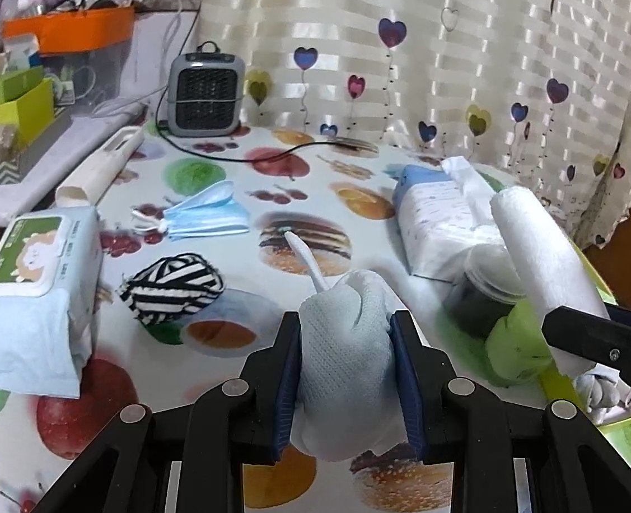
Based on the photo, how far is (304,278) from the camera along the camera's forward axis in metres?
0.307

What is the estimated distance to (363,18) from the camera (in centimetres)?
55.4

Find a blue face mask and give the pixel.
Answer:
(201, 215)

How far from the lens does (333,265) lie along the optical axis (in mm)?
327

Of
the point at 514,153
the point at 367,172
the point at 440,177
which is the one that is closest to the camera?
the point at 440,177

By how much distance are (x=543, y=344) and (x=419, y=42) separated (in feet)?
2.071

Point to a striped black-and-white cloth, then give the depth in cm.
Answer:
(173,285), 22.2 cm

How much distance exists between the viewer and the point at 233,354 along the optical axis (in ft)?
0.773

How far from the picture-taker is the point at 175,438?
6.9 centimetres

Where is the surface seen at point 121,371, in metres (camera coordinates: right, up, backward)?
(-0.136, -0.081, -0.204)

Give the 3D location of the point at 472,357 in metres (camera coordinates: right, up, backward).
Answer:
(0.131, -0.088, -0.262)

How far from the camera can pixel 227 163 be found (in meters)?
0.451

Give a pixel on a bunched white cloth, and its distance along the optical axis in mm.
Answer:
(342,356), 92 mm

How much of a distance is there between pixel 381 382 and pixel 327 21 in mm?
647

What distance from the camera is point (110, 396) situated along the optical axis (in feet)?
0.617

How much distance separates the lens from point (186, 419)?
7.6 cm

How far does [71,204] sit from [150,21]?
1.711 ft

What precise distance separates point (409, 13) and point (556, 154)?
55.0cm

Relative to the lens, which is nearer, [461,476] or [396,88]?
[461,476]

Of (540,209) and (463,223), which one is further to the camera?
(463,223)

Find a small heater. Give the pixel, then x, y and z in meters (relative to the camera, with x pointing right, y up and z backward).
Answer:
[205, 95], at (-0.169, 0.236, -0.458)
